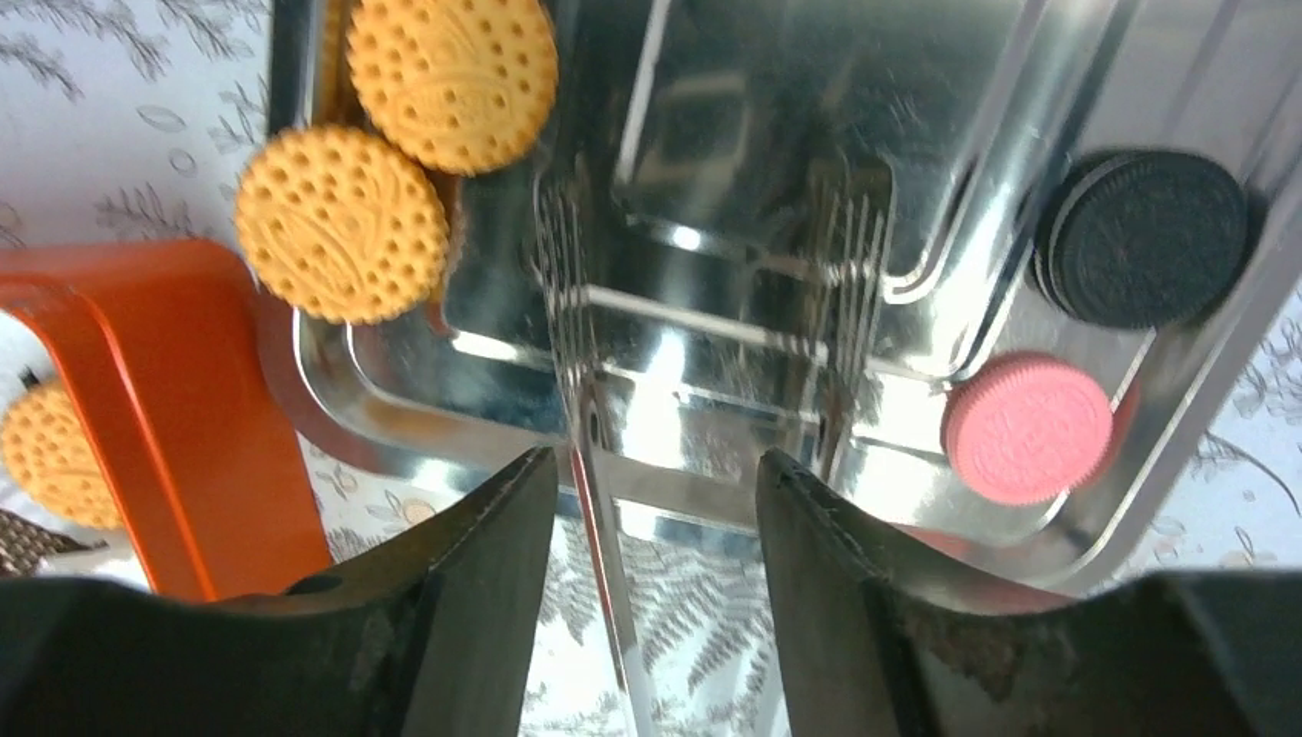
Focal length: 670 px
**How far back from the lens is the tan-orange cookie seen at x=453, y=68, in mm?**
152

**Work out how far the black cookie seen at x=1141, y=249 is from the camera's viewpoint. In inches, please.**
6.4

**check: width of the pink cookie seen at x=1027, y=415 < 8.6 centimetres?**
Yes

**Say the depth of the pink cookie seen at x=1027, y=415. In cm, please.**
18.5

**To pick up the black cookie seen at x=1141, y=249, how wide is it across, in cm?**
4.9

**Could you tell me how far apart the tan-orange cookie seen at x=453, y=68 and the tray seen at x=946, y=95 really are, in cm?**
11.9

